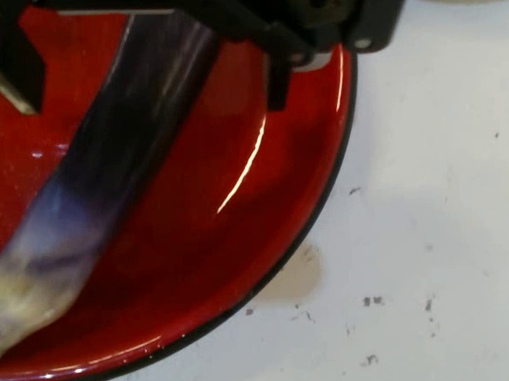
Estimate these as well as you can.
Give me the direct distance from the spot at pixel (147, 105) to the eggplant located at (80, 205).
The distance is about 1.7 inches.

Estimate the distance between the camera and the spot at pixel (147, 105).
I'd estimate 7.4 inches.

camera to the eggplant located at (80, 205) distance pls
Roughly 7.1 inches from the viewpoint.

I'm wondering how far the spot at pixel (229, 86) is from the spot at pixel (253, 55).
It's about 0.7 inches.

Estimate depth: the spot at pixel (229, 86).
Roughly 9.1 inches from the viewpoint.

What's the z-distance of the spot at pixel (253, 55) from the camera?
Approximately 9.3 inches.

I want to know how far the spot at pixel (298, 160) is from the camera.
Its depth is about 8.4 inches.

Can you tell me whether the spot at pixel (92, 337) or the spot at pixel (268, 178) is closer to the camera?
The spot at pixel (92, 337) is nearer the lens.

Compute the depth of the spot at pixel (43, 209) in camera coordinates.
Close to 7.0 inches.

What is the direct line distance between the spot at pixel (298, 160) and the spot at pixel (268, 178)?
Close to 0.6 inches.

